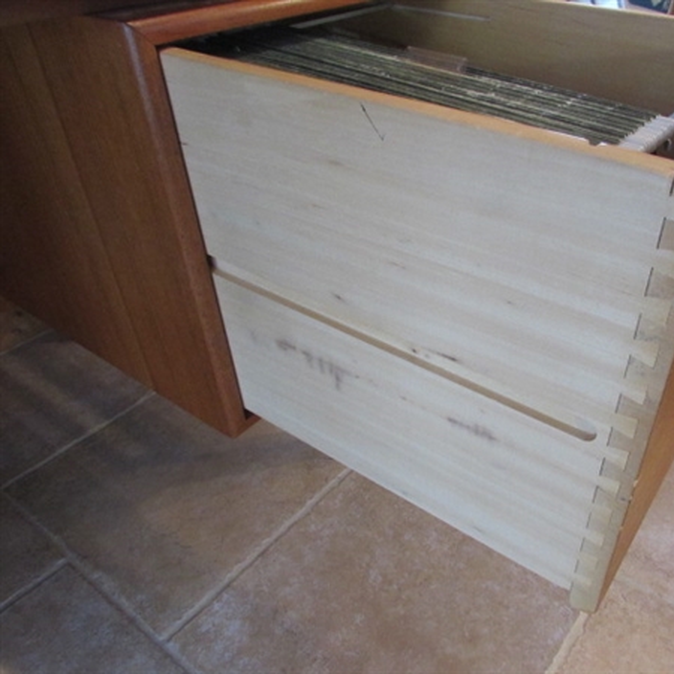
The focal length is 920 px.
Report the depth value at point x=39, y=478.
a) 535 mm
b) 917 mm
b
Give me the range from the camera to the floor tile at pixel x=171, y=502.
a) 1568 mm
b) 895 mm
b
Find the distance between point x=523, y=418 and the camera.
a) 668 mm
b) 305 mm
a
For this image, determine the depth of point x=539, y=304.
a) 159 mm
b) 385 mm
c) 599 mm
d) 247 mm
c
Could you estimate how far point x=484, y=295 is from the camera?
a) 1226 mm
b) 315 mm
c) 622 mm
c
